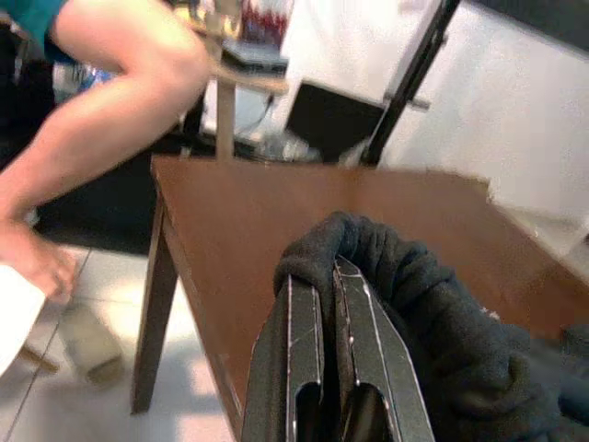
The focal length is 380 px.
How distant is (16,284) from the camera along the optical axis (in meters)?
0.470

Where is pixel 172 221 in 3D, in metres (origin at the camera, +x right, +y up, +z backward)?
(-0.137, -0.001, -0.403)

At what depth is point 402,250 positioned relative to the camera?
124 millimetres

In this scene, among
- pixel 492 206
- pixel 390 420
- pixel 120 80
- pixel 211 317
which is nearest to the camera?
pixel 390 420

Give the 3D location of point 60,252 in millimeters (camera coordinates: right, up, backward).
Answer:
(-343, -46, -531)

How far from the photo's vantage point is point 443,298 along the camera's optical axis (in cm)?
11.4

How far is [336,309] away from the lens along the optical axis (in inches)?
3.22

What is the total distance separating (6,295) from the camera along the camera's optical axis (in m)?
0.456

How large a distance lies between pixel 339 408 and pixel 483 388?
0.144ft

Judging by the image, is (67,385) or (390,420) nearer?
(390,420)

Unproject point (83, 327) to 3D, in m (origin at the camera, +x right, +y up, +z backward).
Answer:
(-0.507, -0.249, -0.868)

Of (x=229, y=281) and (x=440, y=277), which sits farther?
(x=229, y=281)

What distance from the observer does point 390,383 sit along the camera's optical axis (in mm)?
65

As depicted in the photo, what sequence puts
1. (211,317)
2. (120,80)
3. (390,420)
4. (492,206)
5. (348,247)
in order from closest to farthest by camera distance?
(390,420) < (348,247) < (211,317) < (120,80) < (492,206)

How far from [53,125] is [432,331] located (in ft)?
1.558

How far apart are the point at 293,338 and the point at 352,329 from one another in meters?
0.012

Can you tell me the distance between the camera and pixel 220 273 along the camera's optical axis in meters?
0.364

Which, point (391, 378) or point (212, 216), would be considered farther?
point (212, 216)

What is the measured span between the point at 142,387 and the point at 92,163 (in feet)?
1.667

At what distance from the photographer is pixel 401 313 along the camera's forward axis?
0.125m

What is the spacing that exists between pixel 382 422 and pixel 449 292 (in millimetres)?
64

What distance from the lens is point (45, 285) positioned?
48.4 cm
